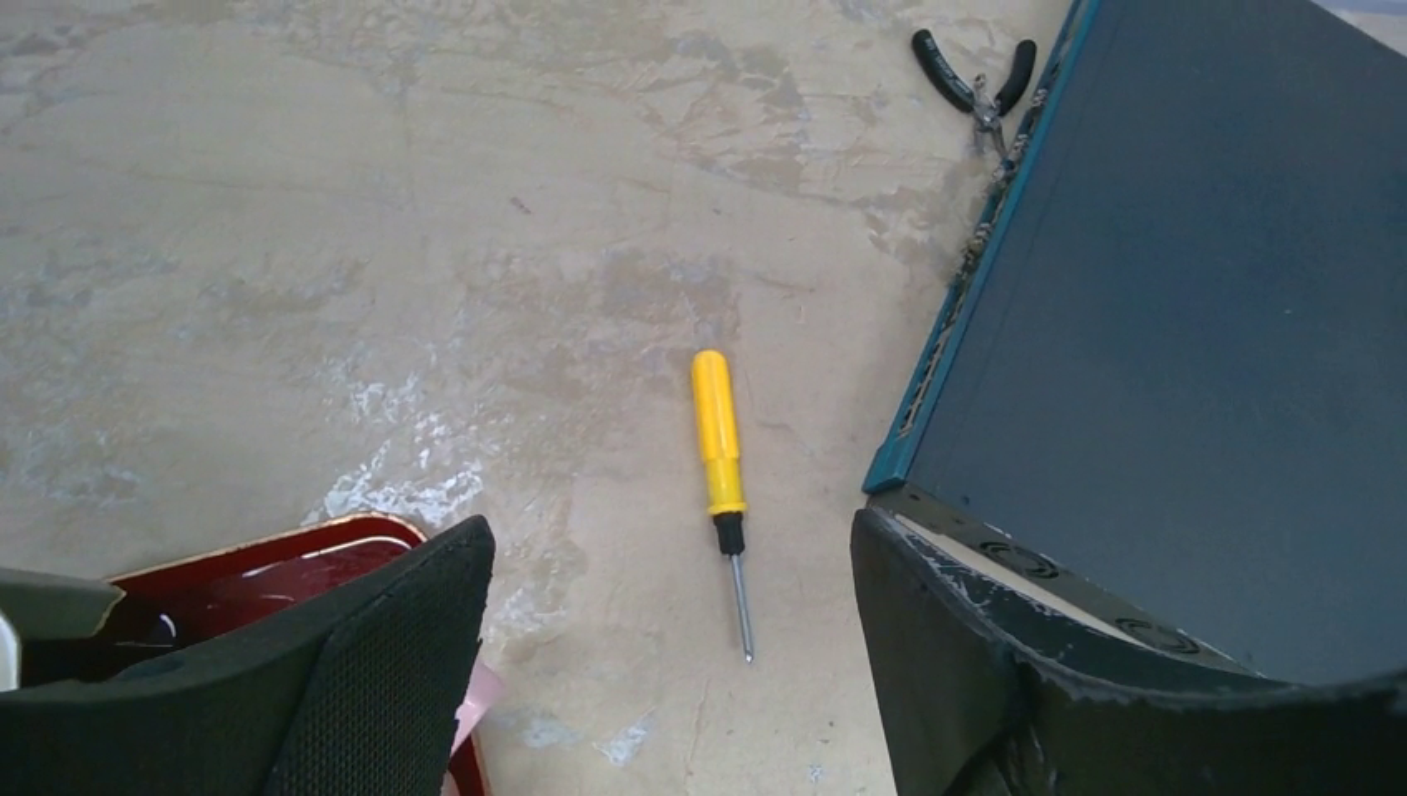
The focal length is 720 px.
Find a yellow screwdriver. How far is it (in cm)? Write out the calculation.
Pixel: (710, 365)
Edges: (705, 350), (750, 662)
Size in pixels = √((750 - 705)² + (662 - 350)²) = 315 px
Physical size ≈ 14.8 cm
Distance from the camera = focal length × physical size / size in pixels = 720 × 14.8 / 315 = 33.8 cm
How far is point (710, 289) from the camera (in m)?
0.38
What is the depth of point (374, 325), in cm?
34.1
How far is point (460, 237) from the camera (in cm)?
36.1
